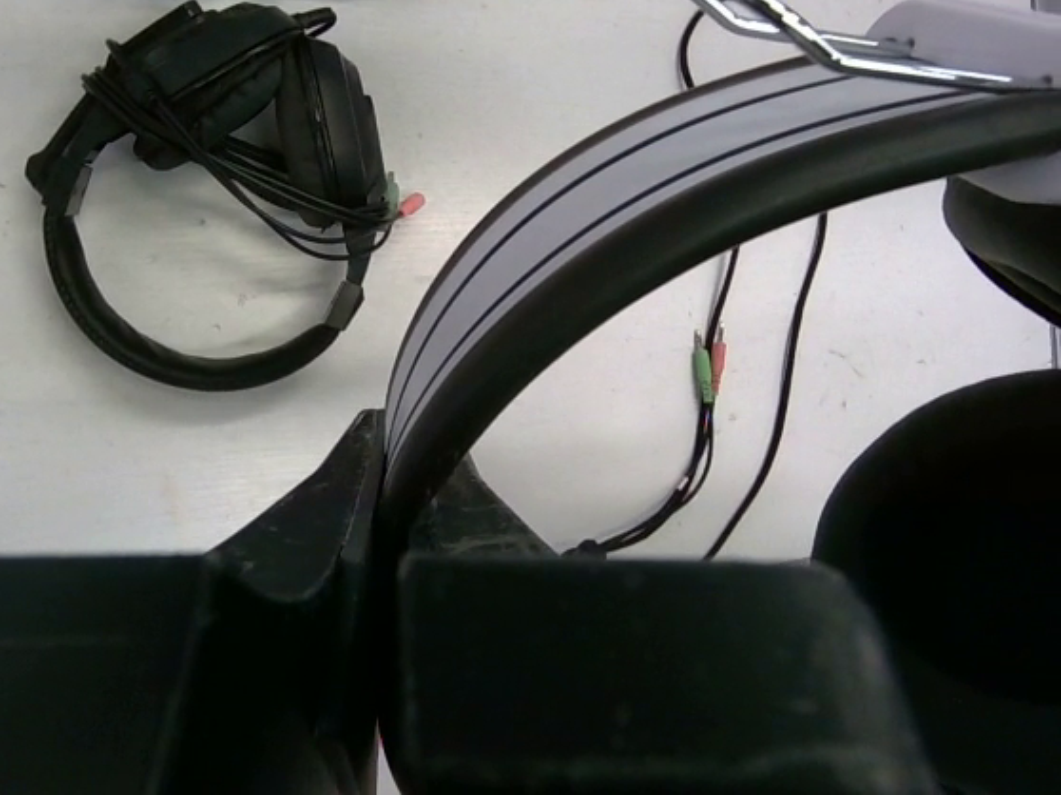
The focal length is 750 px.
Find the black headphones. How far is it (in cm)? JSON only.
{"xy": [196, 73], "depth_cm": 31.8}
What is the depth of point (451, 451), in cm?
8.9
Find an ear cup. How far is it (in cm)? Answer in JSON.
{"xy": [324, 109], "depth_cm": 33.8}
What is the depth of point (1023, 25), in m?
0.074
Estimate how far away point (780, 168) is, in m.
0.073
